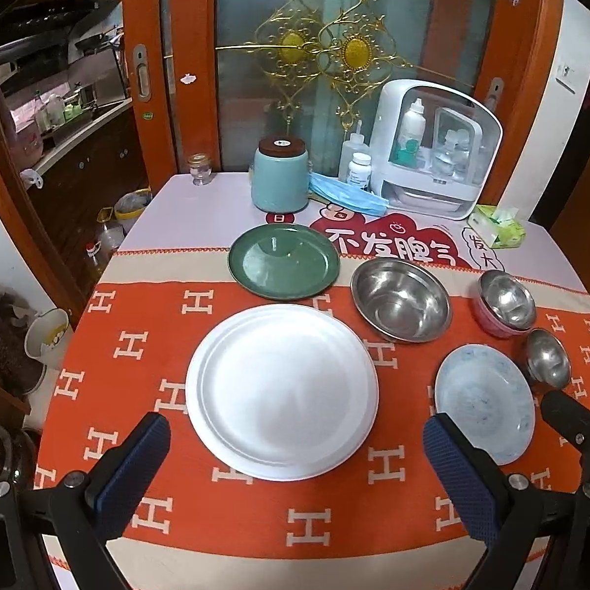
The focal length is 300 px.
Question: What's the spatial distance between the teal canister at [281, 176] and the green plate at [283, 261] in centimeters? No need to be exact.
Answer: 17 cm

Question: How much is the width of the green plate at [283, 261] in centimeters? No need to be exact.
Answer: 18 cm

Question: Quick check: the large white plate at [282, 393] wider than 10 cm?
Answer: yes

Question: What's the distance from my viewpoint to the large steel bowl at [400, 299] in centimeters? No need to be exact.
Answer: 46 cm

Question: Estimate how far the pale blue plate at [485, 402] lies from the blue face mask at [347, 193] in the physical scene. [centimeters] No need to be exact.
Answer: 47 cm

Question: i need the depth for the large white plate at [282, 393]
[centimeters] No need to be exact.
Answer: 36 cm

